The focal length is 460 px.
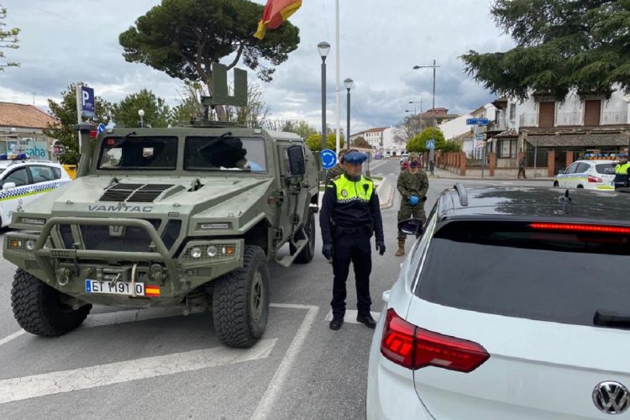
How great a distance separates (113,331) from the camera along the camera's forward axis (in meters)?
4.56

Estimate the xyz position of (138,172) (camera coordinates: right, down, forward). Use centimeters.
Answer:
(-195, -41, 509)

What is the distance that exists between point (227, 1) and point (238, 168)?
70.4ft

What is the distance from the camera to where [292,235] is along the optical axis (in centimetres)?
609

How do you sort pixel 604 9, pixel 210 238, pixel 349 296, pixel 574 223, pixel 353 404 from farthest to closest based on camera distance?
pixel 604 9 > pixel 349 296 > pixel 210 238 > pixel 353 404 > pixel 574 223

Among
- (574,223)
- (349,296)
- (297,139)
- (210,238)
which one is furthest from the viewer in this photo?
(297,139)

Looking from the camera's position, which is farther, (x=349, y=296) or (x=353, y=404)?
(x=349, y=296)

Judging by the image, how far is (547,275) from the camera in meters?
1.80

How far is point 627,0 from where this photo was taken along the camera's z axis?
18484 mm

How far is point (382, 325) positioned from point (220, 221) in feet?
6.53

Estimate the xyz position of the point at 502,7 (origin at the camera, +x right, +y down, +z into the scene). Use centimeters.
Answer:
(910, -983, 2236)

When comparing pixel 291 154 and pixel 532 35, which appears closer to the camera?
pixel 291 154

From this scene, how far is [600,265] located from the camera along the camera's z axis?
179 cm

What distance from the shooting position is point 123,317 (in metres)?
4.94

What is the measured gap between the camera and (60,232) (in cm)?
379

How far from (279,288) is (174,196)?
2390mm

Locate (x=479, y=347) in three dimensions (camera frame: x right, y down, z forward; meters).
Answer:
(0.58, 0.48, 1.62)

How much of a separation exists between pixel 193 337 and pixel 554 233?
3.48m

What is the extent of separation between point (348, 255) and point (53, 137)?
30.5 metres

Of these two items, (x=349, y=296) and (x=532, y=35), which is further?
(x=532, y=35)

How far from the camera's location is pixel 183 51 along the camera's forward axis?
79.9 feet

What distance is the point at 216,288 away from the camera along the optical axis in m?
3.88

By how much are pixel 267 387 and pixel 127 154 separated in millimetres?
3211
